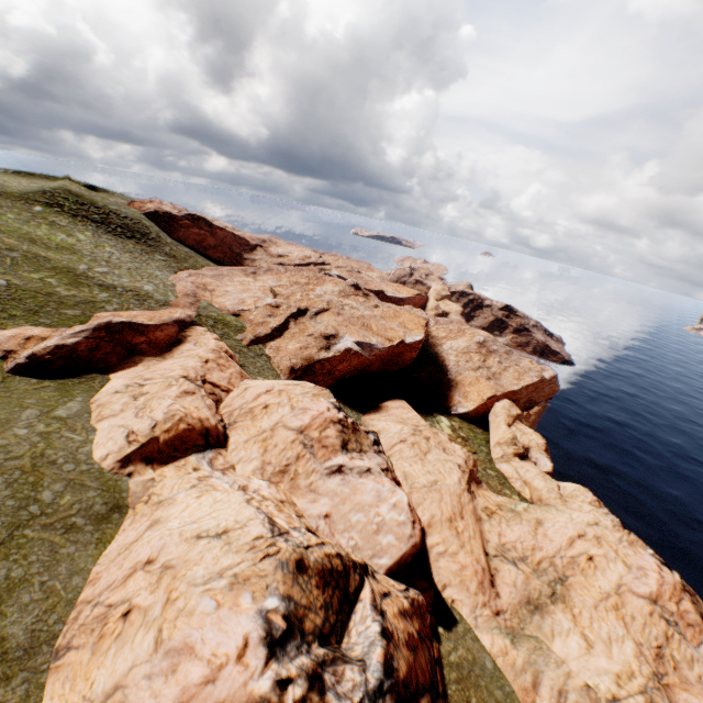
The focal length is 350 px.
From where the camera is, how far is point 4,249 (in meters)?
34.0

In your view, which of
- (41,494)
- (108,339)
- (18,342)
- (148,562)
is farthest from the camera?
(108,339)

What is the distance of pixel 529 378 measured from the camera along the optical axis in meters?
57.5

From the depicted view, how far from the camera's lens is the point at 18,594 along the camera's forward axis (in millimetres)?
12695

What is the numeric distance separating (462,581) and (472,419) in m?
33.0

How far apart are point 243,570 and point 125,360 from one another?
2339cm

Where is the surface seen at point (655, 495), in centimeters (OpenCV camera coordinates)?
(4115, 1957, 4762)

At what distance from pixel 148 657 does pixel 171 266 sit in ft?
176

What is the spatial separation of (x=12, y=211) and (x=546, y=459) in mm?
74538

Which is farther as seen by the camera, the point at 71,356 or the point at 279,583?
the point at 71,356

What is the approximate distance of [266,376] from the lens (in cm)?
3794

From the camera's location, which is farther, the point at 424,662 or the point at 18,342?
the point at 18,342

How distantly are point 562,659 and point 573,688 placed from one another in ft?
4.18

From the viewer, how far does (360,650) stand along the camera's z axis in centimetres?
1181

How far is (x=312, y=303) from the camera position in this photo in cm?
5228

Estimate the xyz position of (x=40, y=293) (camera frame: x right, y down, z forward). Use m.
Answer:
(-27.13, -5.02, 30.62)

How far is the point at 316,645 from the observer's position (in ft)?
37.4

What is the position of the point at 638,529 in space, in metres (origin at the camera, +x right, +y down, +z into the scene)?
(33.56, 20.85, 41.06)

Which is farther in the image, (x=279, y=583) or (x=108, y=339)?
(x=108, y=339)

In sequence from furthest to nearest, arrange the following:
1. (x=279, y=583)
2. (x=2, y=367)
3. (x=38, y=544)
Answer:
(x=2, y=367) > (x=38, y=544) > (x=279, y=583)

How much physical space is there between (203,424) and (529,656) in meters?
22.8

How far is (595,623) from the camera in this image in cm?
2203

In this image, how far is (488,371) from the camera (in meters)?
60.0
